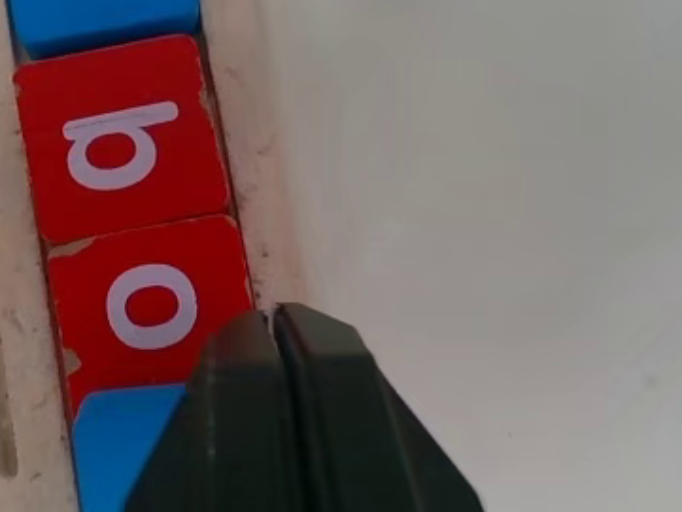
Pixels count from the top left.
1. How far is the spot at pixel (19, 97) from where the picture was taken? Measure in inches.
Close to 4.2 inches.
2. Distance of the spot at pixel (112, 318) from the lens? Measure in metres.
I'd estimate 0.104 metres.
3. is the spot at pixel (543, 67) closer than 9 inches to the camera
yes
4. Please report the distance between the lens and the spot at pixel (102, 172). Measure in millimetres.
Around 106 millimetres.
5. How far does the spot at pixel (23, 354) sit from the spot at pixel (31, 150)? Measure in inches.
It's about 1.2 inches.
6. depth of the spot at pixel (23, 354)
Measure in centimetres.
The spot at pixel (23, 354) sits about 10.7 centimetres away.
